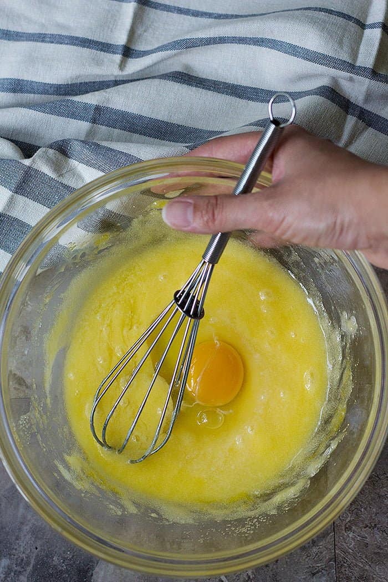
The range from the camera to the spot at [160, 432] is 23.8in.
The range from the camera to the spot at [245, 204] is 20.9in.
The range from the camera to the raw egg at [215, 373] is 24.0in.
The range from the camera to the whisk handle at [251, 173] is 20.7in.
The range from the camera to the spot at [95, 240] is 24.4in.
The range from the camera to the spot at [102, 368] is 24.1in.
